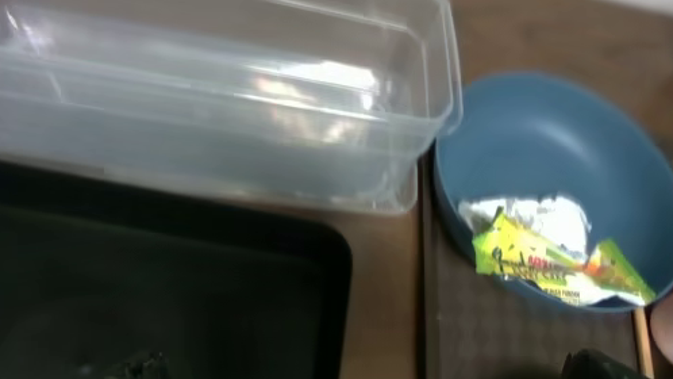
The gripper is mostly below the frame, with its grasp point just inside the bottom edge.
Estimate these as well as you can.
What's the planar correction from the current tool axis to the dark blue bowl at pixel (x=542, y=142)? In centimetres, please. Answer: right: 15.3 cm, then down: 3.8 cm
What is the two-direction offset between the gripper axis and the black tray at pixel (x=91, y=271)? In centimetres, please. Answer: left: 16.5 cm, then down: 7.2 cm
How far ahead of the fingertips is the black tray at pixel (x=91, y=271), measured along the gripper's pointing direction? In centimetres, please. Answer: ~14.9 cm
